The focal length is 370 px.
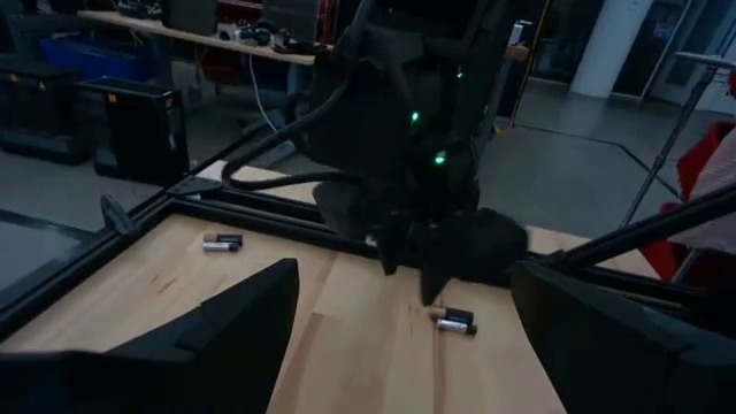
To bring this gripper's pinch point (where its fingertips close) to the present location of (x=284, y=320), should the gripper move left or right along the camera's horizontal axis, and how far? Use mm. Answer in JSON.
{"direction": "left", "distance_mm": 32}

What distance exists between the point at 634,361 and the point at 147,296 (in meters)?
0.44

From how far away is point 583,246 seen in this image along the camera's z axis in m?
0.45

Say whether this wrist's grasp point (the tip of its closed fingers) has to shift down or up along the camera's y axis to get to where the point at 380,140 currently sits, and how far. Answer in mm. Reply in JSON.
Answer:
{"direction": "up", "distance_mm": 56}

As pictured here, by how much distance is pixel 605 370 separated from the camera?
70 millimetres

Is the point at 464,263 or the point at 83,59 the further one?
the point at 83,59

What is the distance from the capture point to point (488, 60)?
0.764 feet

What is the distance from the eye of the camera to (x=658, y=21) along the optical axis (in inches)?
193.08

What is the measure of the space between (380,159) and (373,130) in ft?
0.05

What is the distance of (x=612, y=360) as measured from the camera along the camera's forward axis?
0.07 metres

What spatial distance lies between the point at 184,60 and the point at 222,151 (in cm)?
162.5

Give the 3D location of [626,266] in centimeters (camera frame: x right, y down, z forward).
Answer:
(38.2, 8.3, 55.2)

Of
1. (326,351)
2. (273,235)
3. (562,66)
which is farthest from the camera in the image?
(562,66)

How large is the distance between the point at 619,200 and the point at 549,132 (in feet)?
4.93

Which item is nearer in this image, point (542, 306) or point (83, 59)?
point (542, 306)

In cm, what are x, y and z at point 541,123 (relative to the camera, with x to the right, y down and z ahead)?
(196.9, -100.7, 428.6)

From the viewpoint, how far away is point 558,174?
305.0 centimetres

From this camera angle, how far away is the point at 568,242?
59.8cm

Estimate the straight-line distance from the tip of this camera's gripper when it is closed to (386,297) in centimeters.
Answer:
34.1

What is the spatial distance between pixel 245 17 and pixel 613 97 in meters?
5.20

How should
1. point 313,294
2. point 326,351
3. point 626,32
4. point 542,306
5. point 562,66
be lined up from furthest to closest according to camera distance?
1. point 562,66
2. point 626,32
3. point 313,294
4. point 326,351
5. point 542,306

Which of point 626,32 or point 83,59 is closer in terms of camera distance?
point 83,59

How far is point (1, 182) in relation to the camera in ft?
6.43

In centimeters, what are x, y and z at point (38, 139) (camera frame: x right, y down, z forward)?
(-194.9, -41.6, 216.1)

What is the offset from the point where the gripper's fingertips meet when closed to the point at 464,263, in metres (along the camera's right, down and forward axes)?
(0.049, 0.015, 0.128)

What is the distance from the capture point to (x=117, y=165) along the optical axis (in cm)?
212.7

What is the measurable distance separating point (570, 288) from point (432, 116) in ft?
0.49
